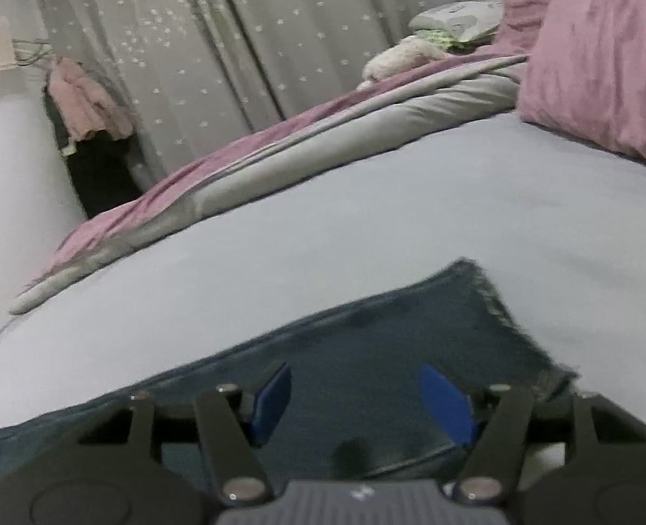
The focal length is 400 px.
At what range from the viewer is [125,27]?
6.381 ft

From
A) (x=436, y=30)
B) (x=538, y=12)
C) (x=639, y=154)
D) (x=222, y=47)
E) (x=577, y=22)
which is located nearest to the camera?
(x=639, y=154)

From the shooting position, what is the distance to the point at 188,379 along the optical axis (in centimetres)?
22.7

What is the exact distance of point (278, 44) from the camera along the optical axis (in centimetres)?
191.5

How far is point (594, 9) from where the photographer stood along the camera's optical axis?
25.8 centimetres

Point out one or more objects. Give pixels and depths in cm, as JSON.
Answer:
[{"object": "jeans", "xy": [386, 337], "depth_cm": 18.7}]

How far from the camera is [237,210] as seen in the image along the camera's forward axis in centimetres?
73.8

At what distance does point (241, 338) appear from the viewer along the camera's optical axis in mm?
293

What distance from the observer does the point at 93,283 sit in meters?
0.83

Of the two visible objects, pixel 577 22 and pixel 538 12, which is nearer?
pixel 577 22

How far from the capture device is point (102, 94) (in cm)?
207.9

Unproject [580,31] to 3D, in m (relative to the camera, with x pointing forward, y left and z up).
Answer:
(0.293, -0.255, 0.242)

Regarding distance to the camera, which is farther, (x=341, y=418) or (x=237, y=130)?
(x=237, y=130)

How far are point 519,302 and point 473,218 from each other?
4.90 inches

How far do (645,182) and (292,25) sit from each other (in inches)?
81.58

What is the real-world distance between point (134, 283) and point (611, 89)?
0.69 meters

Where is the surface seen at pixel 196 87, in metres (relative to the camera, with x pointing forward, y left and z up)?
(2.060, 0.741, 1.003)

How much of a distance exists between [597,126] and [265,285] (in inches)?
13.95
